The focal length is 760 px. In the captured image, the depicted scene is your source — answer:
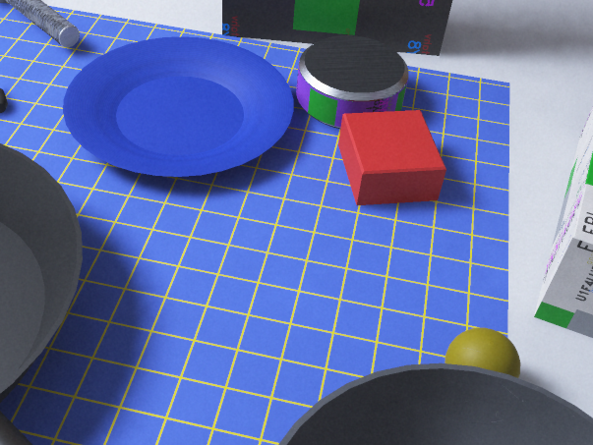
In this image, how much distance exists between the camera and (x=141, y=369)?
0.42 m

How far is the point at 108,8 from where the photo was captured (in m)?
0.68

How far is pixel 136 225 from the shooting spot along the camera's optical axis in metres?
0.50

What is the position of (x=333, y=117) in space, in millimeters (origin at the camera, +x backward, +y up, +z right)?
(-573, 79, 28)

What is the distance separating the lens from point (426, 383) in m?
0.37

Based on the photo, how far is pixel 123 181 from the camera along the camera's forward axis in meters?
0.53

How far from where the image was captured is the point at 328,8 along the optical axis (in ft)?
2.09

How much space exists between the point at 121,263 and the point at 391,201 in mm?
188

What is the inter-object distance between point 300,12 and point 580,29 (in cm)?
26.7

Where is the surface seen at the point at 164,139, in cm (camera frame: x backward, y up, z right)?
(-55.5, 6.0, -9.6)

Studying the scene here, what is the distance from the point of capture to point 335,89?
561mm

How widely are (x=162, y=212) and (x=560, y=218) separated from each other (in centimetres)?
26.9

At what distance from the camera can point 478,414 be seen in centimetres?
37.5

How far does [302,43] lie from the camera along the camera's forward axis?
66.3cm

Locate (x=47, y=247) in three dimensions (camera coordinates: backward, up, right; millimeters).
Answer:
(-458, -15, -151)
